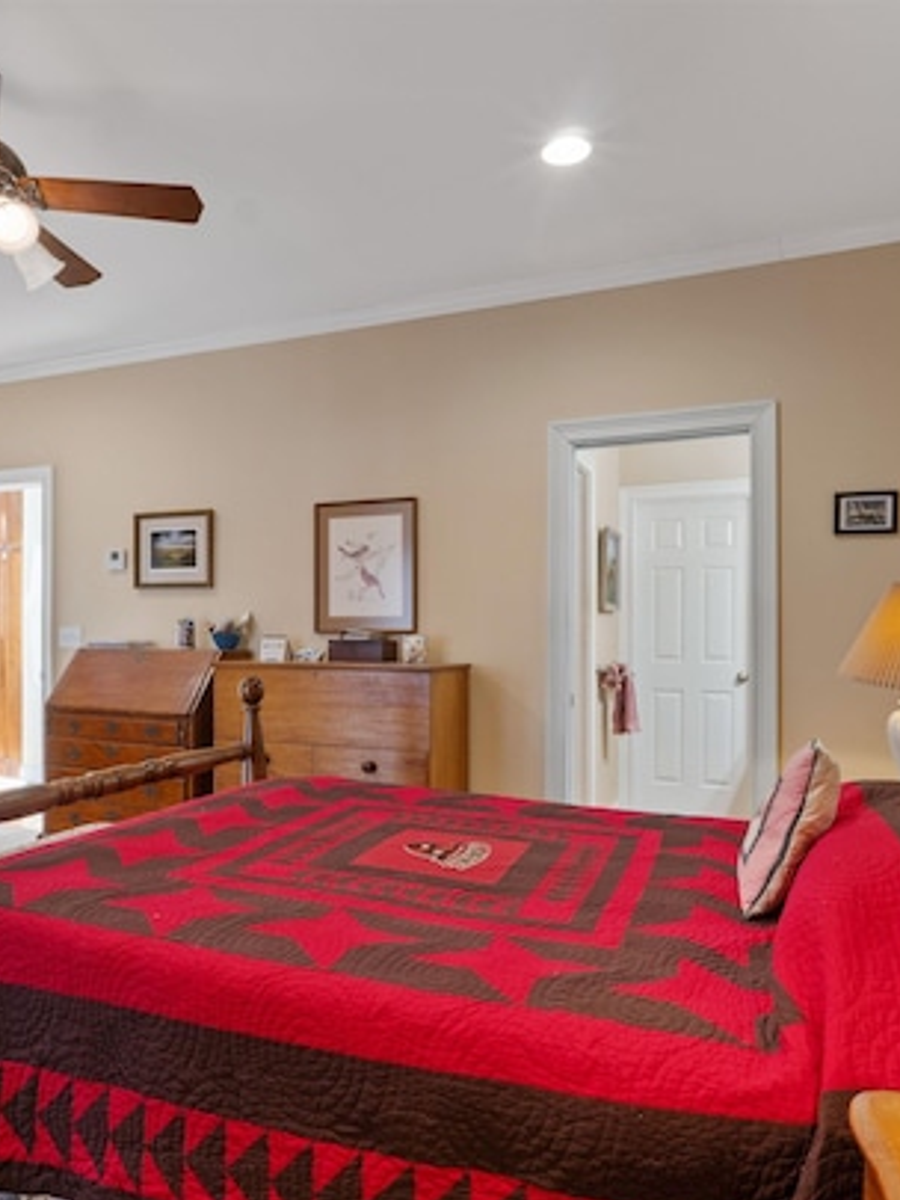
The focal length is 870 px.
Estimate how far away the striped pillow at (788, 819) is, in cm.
151.2
